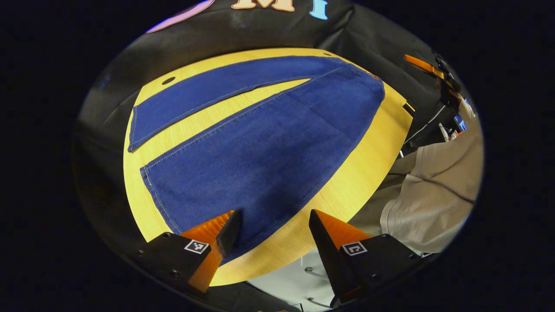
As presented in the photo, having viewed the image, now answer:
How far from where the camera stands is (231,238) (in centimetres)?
10.8

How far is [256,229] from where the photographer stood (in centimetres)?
14.4

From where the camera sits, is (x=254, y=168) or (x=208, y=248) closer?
(x=208, y=248)

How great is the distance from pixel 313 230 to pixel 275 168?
0.329ft

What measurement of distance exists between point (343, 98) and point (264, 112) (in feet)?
0.661

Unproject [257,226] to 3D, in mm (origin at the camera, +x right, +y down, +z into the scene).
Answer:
(-24, 93, 146)

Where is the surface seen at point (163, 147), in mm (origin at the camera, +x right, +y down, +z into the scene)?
(-201, -22, 185)

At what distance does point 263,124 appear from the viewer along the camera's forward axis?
0.723 feet

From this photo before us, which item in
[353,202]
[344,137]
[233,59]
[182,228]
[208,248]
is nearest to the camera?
[208,248]

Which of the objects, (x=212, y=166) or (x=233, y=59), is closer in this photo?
(x=212, y=166)

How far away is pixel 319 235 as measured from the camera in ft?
0.333

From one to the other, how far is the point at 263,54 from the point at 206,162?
0.505 meters

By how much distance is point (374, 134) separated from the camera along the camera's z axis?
0.790ft

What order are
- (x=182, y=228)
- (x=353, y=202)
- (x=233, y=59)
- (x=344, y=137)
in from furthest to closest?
(x=233, y=59), (x=344, y=137), (x=353, y=202), (x=182, y=228)

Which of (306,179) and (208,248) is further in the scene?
(306,179)

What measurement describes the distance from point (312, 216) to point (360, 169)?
13.1cm

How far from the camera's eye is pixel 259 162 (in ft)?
0.608

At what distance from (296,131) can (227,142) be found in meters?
0.109

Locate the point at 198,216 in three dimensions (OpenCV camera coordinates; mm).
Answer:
(-99, 83, 139)

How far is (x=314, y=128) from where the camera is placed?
0.738ft

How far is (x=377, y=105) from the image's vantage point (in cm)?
29.5

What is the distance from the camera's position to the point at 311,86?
0.961ft

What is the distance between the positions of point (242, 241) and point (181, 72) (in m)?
0.558
